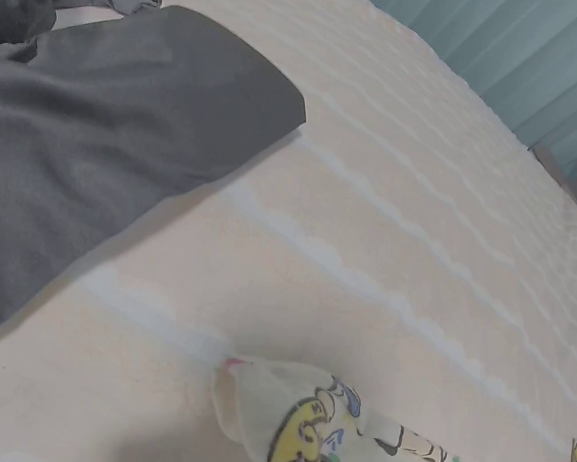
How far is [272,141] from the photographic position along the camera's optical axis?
0.566 feet

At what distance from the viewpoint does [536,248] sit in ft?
1.227

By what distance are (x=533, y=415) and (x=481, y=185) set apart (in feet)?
0.946

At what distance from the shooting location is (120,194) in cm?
10.9

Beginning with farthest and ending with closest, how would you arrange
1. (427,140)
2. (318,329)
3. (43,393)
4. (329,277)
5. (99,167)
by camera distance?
(427,140) → (329,277) → (318,329) → (99,167) → (43,393)

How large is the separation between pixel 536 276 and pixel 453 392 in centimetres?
28.9

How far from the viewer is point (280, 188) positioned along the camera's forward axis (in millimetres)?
176

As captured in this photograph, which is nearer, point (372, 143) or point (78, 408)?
point (78, 408)

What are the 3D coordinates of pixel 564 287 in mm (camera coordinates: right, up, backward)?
(483, -69, -387)

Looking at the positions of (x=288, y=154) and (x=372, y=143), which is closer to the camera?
(x=288, y=154)

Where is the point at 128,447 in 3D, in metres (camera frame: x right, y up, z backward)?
(-0.058, -0.072, -0.077)

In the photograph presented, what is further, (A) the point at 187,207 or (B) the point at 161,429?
(A) the point at 187,207

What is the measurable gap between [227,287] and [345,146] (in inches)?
6.17

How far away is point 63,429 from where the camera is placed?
71mm

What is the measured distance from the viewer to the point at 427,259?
0.677ft

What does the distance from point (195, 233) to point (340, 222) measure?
89mm

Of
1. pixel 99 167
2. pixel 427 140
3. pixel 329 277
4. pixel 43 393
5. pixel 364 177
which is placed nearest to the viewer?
pixel 43 393

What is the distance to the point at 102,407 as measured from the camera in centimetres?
8.1

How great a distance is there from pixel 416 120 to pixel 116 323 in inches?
14.88

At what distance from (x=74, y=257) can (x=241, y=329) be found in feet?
0.239

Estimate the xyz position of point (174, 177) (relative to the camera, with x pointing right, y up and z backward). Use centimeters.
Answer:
(-4.9, 2.4, -12.6)

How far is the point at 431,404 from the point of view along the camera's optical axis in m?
0.139

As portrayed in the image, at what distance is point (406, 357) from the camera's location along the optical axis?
150 millimetres
